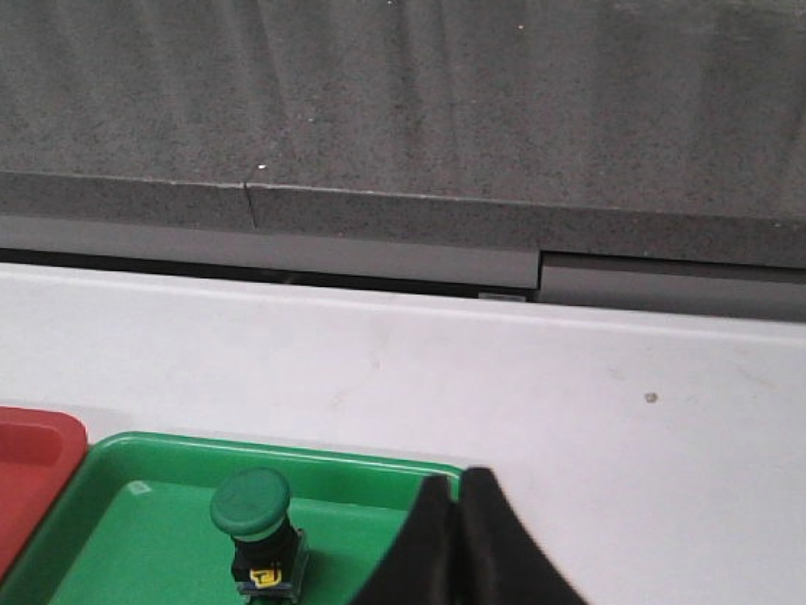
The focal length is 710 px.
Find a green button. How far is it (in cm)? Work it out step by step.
Pixel: (250, 501)
Opposite edges: (210, 503), (289, 503)
Size in the image = 289 - 210 = 79 px
Physical size ≈ 3.7 cm
Distance from the camera = focal length · physical size / size in the image = 710 · 3.7 / 79 = 33.3 cm
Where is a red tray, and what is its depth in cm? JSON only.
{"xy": [38, 446], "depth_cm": 45.5}
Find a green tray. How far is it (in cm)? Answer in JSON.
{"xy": [118, 602], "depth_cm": 39.2}
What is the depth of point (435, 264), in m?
0.58
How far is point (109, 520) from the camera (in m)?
0.43
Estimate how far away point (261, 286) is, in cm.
60.4
